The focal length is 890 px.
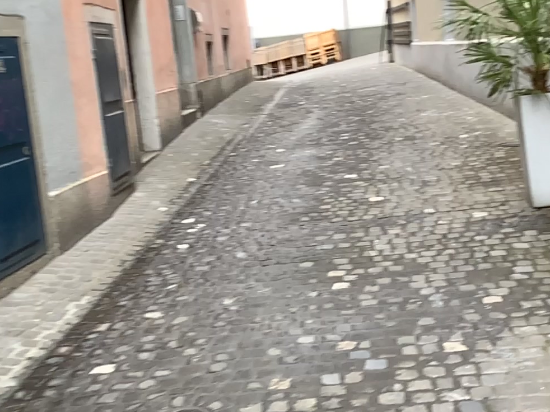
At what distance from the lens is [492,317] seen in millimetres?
3791

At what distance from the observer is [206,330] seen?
4.09 m

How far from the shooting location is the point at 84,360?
3.90 m

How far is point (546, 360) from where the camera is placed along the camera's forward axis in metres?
3.32

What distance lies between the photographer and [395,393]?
10.6 feet
